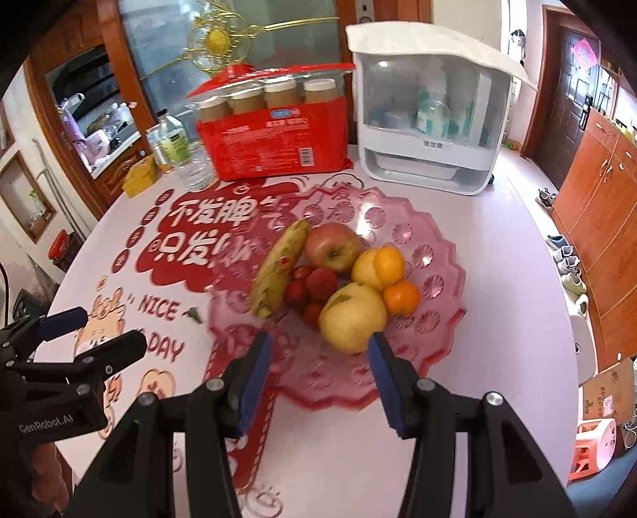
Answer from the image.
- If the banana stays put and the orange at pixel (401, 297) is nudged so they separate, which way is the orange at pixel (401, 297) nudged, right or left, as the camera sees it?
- Right
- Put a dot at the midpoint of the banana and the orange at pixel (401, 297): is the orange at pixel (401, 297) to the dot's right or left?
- Right
